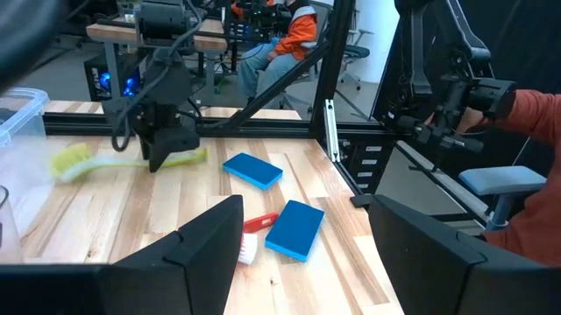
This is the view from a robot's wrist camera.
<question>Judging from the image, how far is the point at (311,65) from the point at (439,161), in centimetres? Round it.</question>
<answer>210 centimetres</answer>
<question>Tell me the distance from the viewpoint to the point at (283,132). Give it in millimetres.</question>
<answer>702 millimetres</answer>
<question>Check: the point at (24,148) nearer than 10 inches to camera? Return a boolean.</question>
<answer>False</answer>
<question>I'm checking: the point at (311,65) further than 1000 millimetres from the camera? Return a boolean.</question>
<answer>False</answer>
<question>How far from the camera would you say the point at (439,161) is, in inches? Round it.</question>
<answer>91 inches</answer>
